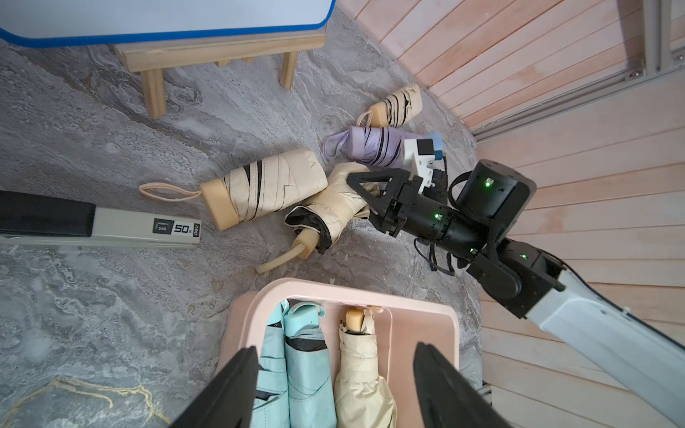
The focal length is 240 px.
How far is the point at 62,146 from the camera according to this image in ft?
0.712

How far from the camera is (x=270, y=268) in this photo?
0.309 metres

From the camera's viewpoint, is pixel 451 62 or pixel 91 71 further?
pixel 451 62

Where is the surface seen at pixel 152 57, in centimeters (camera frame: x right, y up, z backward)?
(-14.9, 12.3, -19.4)

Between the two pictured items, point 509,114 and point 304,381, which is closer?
point 304,381

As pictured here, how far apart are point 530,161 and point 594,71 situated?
0.215m

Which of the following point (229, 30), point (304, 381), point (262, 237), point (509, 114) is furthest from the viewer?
point (509, 114)

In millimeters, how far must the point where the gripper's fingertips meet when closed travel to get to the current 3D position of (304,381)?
227

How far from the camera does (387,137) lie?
0.416 m

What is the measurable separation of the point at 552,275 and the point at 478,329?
18.40 inches

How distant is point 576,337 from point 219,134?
443mm

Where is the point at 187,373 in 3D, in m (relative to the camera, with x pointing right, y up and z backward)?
(-0.157, -0.153, -0.254)

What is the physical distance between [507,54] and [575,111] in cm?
25.9

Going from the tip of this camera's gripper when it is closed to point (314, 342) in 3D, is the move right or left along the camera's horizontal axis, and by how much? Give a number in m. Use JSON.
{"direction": "left", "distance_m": 0.027}

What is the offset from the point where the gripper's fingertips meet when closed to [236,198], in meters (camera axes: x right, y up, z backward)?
(-0.113, 0.072, -0.176)

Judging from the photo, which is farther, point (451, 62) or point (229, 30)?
point (451, 62)

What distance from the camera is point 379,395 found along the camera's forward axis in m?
0.318

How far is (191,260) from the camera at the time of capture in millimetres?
268

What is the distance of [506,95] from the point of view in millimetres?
645

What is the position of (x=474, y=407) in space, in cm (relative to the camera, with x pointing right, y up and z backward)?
(3.5, -4.5, -6.1)

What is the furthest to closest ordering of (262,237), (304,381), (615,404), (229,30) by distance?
(615,404), (262,237), (304,381), (229,30)

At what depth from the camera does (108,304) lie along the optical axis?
224 mm

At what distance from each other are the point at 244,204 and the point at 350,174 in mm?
149

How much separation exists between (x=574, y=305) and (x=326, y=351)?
0.269m

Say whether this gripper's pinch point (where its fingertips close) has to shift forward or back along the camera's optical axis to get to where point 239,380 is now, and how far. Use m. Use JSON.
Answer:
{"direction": "back", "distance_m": 0.018}

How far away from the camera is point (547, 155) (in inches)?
25.68

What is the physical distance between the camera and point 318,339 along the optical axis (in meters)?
0.303
